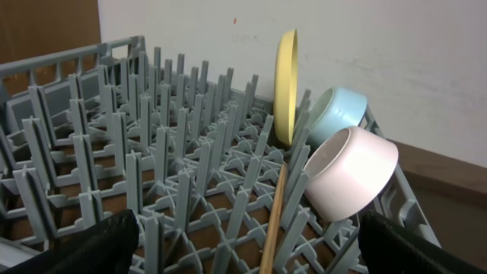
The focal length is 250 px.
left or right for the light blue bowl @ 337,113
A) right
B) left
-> A) right
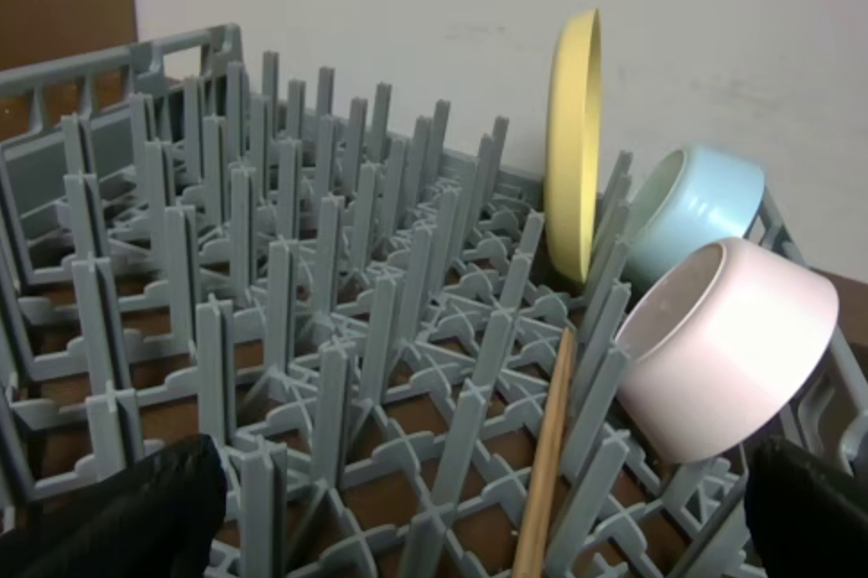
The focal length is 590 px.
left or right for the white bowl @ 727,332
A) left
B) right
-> B) right
